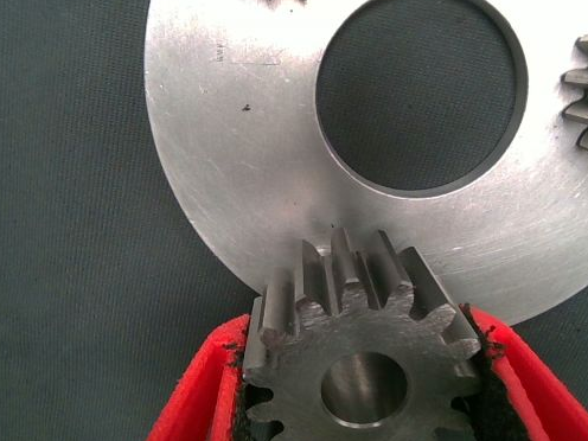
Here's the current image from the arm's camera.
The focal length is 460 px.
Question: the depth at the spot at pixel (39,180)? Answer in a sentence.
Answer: The depth is 13.2 centimetres.

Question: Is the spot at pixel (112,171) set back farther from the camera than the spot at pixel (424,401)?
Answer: Yes

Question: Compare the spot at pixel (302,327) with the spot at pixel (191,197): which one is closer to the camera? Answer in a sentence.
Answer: The closer one is the spot at pixel (302,327).

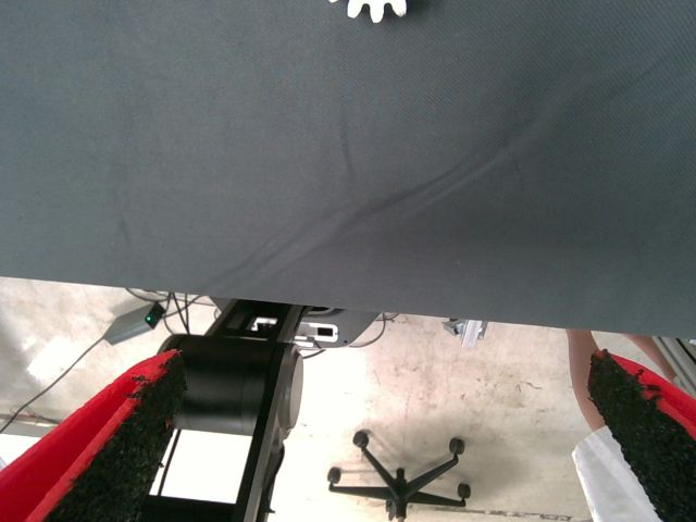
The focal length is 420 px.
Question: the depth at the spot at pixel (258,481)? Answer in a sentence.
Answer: The depth is 43.0 centimetres.

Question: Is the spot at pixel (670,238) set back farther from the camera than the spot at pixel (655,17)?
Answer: Yes

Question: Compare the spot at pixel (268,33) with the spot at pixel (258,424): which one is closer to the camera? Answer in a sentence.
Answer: The closer one is the spot at pixel (268,33).

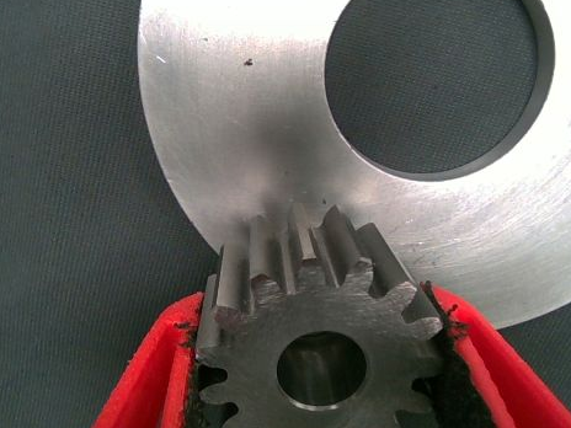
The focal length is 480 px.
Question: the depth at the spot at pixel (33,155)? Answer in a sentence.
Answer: The depth is 12.0 centimetres.

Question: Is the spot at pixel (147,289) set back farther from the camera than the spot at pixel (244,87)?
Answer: Yes

